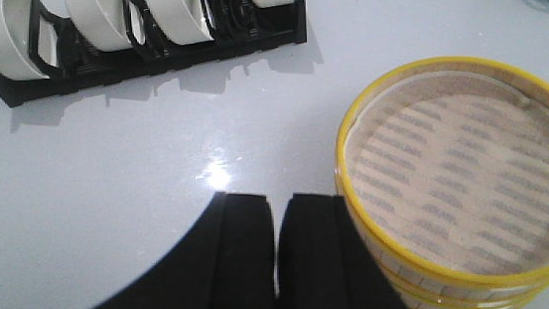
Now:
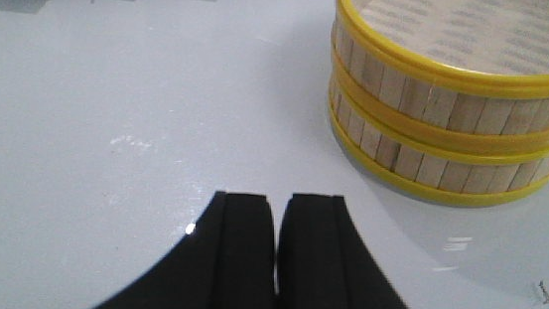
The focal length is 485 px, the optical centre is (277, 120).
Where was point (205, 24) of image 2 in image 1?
[215, 124]
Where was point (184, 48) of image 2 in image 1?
[199, 156]
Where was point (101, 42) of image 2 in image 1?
[122, 156]
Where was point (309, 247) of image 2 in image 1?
on the gripper
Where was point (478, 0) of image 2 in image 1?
[469, 133]
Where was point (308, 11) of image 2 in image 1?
[311, 98]
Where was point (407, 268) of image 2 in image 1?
out of view
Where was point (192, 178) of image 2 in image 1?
out of view
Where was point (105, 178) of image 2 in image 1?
out of view
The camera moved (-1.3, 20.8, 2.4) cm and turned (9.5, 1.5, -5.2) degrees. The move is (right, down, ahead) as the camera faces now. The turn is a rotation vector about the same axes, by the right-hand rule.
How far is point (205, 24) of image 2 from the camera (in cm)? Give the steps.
In image 1: (215, 124)
Lens distortion: small
Corrected for the turn = (215, 124) rotated by (-9.5, -1.5, 5.2) degrees = (197, 199)
Parallax in y = 199 - 24 = 175 px
Pixels from centre = 199 - 120 = 79 px
Depth = (focal length * move down - pixels from centre * move ahead) / parallax = (485 * 20.8 - 79 * 2.4) / 175 = (10088 - 189.6) / 175 = 9898.4 / 175 = 56.6 cm
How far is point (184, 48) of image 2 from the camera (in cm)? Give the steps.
In image 1: (199, 156)
Lens distortion: small
Corrected for the turn = (199, 156) rotated by (-9.5, -1.5, 5.2) degrees = (177, 231)
Parallax in y = 231 - 48 = 183 px
Pixels from centre = 231 - 120 = 111 px
Depth = (focal length * move down - pixels from centre * move ahead) / parallax = (485 * 20.8 - 111 * 2.4) / 183 = (10088 - 266.4) / 183 = 9821.6 / 183 = 53.7 cm
